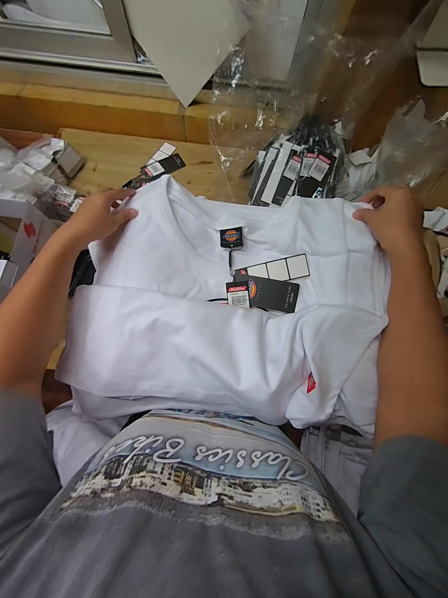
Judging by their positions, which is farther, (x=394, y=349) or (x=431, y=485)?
(x=394, y=349)

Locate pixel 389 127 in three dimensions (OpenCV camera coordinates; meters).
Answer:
(0.300, -0.312, 0.402)

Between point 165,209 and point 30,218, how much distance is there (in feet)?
0.82

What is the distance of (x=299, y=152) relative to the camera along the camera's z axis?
17.96 inches

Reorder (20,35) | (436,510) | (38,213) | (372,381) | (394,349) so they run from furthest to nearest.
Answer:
(20,35)
(38,213)
(372,381)
(394,349)
(436,510)

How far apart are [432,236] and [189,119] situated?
0.60 meters

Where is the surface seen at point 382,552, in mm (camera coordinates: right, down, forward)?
(122, 196, 171)

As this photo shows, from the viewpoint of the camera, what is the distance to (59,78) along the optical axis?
51.2cm

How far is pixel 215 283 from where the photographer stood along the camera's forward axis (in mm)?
372

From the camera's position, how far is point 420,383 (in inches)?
9.41

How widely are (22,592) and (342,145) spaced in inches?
28.25

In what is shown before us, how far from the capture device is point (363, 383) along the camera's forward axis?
313 mm

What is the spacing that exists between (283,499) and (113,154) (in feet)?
2.51

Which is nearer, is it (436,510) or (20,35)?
(436,510)

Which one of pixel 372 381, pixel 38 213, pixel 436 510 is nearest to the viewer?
pixel 436 510

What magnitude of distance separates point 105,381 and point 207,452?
176 mm

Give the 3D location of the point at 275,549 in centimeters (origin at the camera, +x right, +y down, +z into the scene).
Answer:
(3.8, 18.5, 16.3)

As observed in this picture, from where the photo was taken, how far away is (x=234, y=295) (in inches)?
14.54

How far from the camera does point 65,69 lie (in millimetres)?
515

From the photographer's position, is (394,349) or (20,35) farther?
(20,35)

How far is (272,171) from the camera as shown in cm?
48.8

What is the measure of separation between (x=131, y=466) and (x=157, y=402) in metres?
0.17

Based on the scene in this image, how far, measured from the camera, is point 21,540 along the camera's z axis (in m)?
0.15
